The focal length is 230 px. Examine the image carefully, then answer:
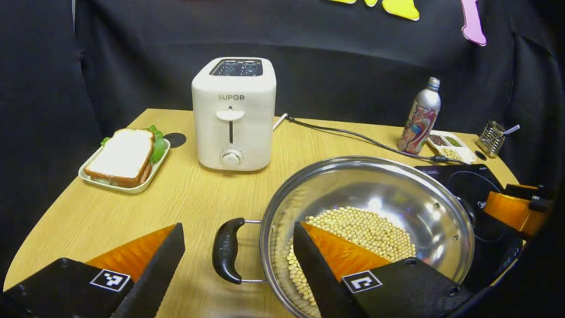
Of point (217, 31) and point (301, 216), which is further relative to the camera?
point (217, 31)

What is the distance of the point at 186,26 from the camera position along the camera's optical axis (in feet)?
1.364

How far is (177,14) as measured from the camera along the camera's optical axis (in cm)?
38.9

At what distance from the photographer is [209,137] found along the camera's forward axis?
0.976ft

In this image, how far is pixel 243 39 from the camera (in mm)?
472

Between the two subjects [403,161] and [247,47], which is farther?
[247,47]

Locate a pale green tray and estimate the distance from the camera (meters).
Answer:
(138, 184), 0.264 meters

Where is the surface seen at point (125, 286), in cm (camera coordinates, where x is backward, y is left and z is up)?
(-5.9, 5.9, -6.3)

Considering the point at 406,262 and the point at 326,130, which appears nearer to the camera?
the point at 406,262

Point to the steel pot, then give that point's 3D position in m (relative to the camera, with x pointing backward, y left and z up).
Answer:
(414, 207), at (-0.276, -0.195, -0.084)

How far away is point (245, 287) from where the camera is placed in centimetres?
19.7

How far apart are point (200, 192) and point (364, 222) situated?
238 millimetres

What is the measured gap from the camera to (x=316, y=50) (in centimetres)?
51.8

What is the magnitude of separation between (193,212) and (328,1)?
24.50 inches

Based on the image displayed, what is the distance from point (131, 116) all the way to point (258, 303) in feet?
2.057

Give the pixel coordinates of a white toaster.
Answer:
(233, 113)

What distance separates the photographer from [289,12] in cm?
44.5

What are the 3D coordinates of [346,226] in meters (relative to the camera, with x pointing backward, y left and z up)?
(-0.280, -0.088, -0.104)

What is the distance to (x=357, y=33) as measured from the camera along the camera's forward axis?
500 millimetres

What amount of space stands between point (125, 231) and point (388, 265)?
28.0 cm

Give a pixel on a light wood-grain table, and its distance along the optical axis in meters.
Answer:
[191, 214], 0.265 meters
